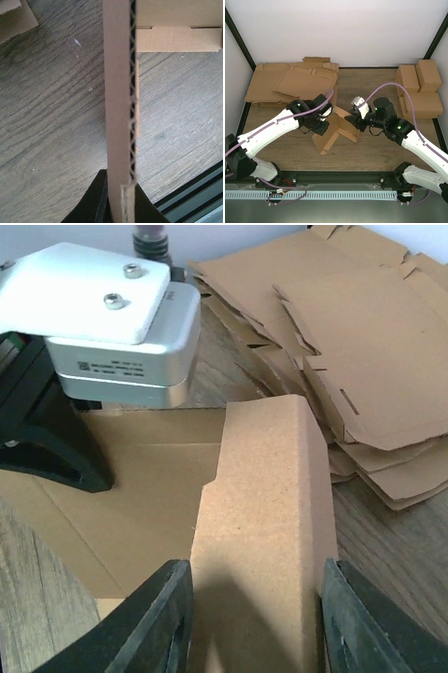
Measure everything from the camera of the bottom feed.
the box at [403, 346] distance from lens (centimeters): 47
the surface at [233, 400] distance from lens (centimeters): 46
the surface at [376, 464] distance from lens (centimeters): 36
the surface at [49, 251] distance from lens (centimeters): 12
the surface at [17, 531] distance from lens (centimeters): 40
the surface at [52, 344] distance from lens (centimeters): 11
